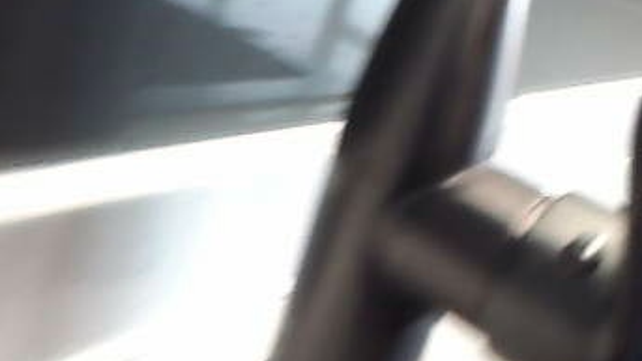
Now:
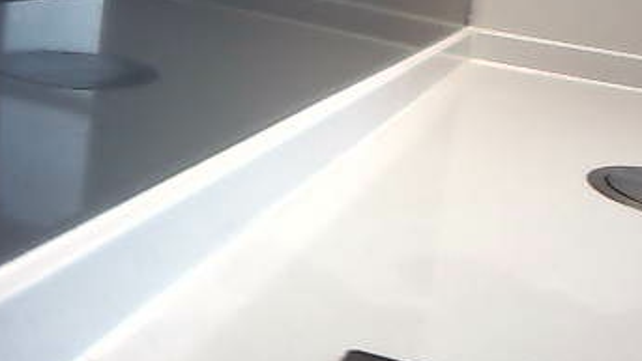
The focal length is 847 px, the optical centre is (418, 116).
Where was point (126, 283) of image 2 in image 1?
[523, 163]
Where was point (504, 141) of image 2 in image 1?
out of view
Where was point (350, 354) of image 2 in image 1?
out of view
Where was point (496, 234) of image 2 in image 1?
out of view
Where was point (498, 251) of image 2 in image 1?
out of view
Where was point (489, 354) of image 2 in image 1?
out of view
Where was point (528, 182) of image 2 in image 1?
out of view
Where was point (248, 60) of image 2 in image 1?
out of view
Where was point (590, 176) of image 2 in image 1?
out of view
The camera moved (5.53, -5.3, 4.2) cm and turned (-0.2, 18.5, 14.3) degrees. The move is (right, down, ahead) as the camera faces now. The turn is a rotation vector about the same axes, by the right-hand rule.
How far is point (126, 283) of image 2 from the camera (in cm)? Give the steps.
In image 1: (523, 163)
Lens distortion: small
Without the rotation = (523, 163) rotated by (0.2, -18.5, -14.3) degrees = (258, 167)
Parallax in x = 258 - 126 = 132 px
Pixels from centre = 258 - 418 = -160 px
Depth = (focal length * move right - pixels from centre * move ahead) / parallax = (847 * 5.53 - (-160) * 4.2) / 132 = (4683.91 - (-672)) / 132 = 5355.91 / 132 = 40.6 cm
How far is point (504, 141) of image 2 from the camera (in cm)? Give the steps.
In image 1: out of view, so can't triangulate
Depth by eye: about 88.7 cm
